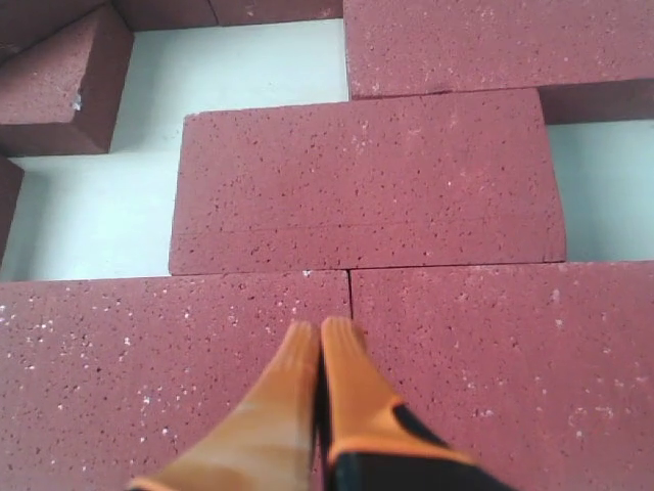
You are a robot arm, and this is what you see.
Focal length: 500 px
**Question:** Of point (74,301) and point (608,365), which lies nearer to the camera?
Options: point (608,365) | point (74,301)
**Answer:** point (608,365)

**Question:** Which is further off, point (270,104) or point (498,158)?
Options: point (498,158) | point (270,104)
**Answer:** point (270,104)

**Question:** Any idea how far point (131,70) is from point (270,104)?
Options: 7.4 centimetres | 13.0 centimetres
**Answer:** 13.0 centimetres

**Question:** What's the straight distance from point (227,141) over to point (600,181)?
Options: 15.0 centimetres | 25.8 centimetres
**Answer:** 25.8 centimetres

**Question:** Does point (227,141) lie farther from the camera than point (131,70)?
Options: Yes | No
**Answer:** No

